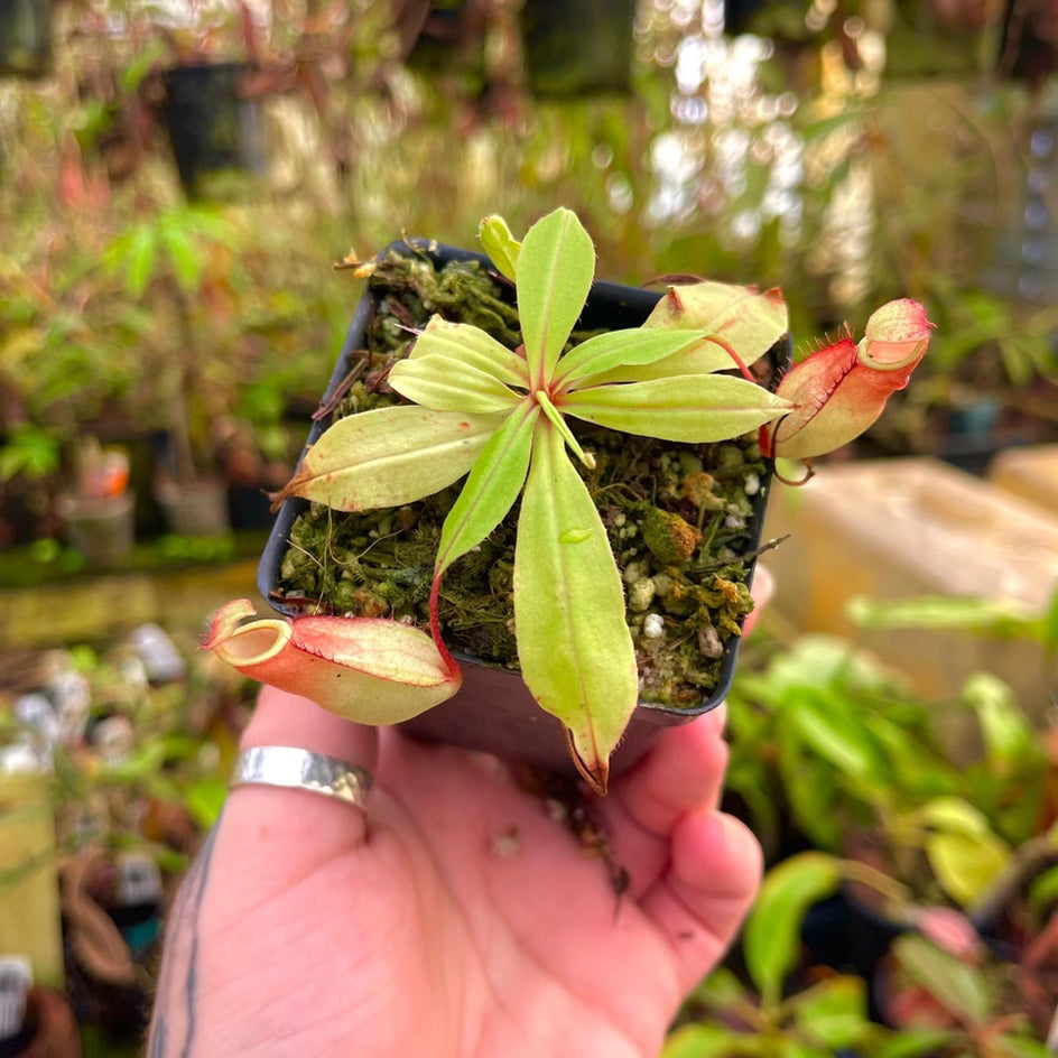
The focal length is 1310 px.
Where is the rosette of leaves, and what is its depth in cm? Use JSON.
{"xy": [543, 478], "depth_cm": 20.1}
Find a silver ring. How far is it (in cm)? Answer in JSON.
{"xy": [302, 772], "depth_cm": 25.4}
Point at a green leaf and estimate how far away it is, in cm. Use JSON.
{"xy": [572, 608], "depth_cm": 19.2}
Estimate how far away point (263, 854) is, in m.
0.24
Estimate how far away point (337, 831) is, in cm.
25.2
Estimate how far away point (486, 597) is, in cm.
20.8
